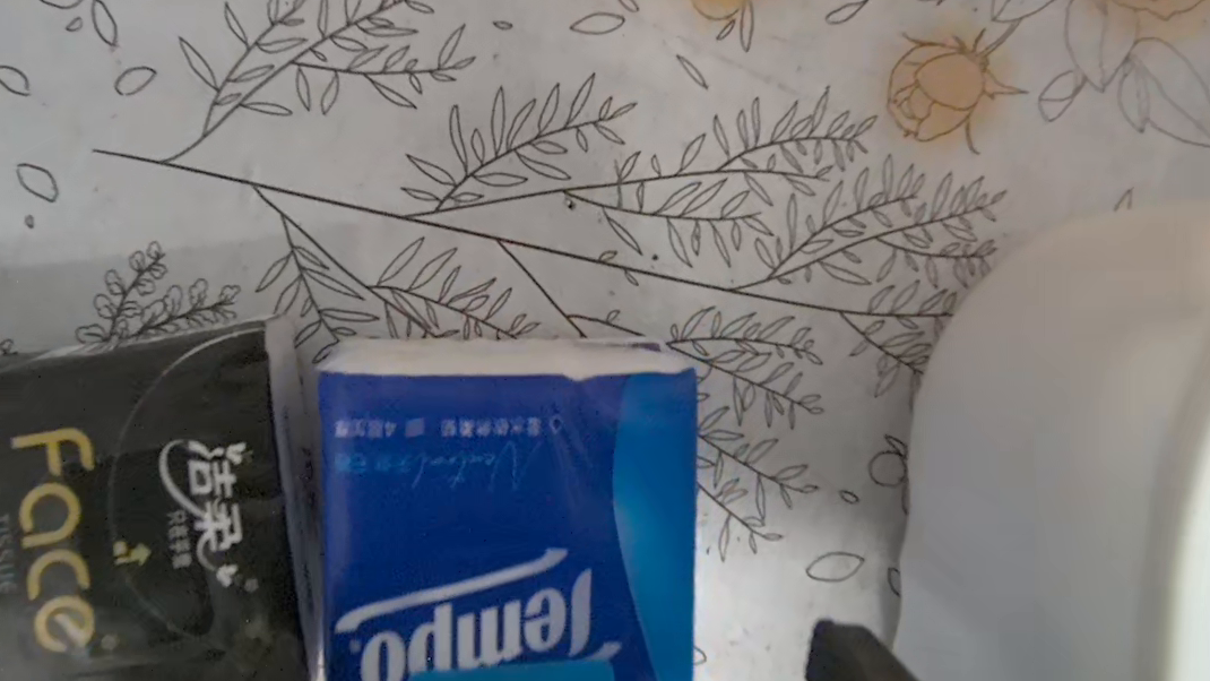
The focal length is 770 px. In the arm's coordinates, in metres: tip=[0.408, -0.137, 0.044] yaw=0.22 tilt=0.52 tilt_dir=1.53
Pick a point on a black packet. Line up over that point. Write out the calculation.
Black packet: at (19, 559)
Spot straight below the gripper: (536, 643)
Offset right in the picture: about -0.065 m
Offset up in the picture: about 0.012 m
Picture right, in the arm's axes = (cos(yaw), sin(yaw)) = (cos(0.22), sin(0.22)) = (0.976, 0.218)
Picture up, in the arm's axes = (-sin(yaw), cos(yaw)) = (-0.218, 0.976)
Move = offset right * picture right + offset up * picture up = -0.065 * (0.976, 0.218) + 0.012 * (-0.218, 0.976) = (-0.066, -0.002) m
Target = tip + move = (0.408, -0.137) + (-0.066, -0.002) = (0.342, -0.139) m
Length of the move = sqrt((-0.066)^2 + (-0.002)^2) = 0.066 m
Lined up to begin with (within 0.02 m)? 0.066 >= 0.02, so no
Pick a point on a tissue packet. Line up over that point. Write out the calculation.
Tissue packet: at (501, 580)
Spot straight below the gripper: (536, 643)
Offset right in the picture: about -0.004 m
Offset up in the picture: about 0.008 m
Picture right, in the arm's axes = (cos(yaw), sin(yaw)) = (cos(0.22), sin(0.22)) = (0.976, 0.218)
Picture up, in the arm's axes = (-sin(yaw), cos(yaw)) = (-0.218, 0.976)
Move = offset right * picture right + offset up * picture up = -0.004 * (0.976, 0.218) + 0.008 * (-0.218, 0.976) = (-0.006, 0.007) m
Target = tip + move = (0.408, -0.137) + (-0.006, 0.007) = (0.402, -0.130) m
Length of the move = sqrt((-0.006)^2 + 0.007^2) = 0.009 m
Lined up to begin with (within 0.02 m)? 0.009 < 0.02, so yes
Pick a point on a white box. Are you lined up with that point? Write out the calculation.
White box: at (1087, 369)
Spot straight below the gripper: (536, 643)
Offset right in the picture: about 0.063 m
Offset up in the picture: about 0.035 m
Picture right, in the arm's axes = (cos(yaw), sin(yaw)) = (cos(0.22), sin(0.22)) = (0.976, 0.218)
Picture up, in the arm's axes = (-sin(yaw), cos(yaw)) = (-0.218, 0.976)
Move = offset right * picture right + offset up * picture up = 0.063 * (0.976, 0.218) + 0.035 * (-0.218, 0.976) = (0.054, 0.048) m
Target = tip + move = (0.408, -0.137) + (0.054, 0.048) = (0.462, -0.089) m
Length of the move = sqrt(0.054^2 + 0.048^2) = 0.072 m
Lined up (within 0.02 m)? 0.072 >= 0.02, so no
